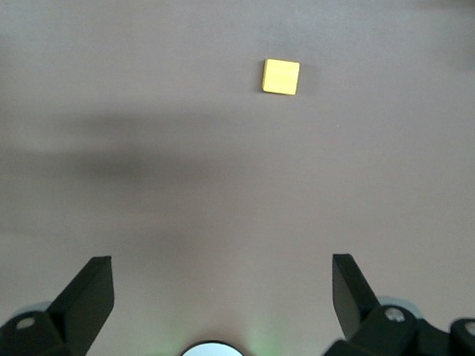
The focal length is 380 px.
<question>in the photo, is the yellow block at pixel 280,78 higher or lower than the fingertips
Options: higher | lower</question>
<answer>higher</answer>
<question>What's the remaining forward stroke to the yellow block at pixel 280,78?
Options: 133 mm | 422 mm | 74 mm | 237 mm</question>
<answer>422 mm</answer>
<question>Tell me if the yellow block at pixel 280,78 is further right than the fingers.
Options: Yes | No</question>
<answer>Yes</answer>
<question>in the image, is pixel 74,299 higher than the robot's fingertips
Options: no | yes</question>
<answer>no</answer>
